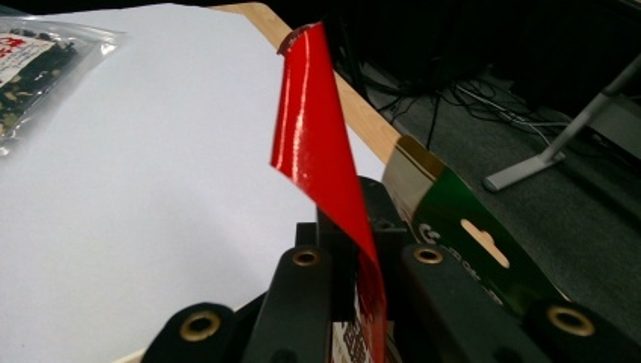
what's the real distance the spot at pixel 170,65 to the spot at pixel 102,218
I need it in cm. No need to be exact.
25 cm or so.
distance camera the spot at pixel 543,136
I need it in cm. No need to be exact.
The camera is 164 cm from the spot at pixel 543,136.
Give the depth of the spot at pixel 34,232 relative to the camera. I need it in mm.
Its depth is about 275 mm.
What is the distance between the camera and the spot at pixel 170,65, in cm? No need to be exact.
Maybe 45 cm.
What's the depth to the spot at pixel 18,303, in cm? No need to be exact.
Maybe 24 cm.
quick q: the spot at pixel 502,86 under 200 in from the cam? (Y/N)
Y
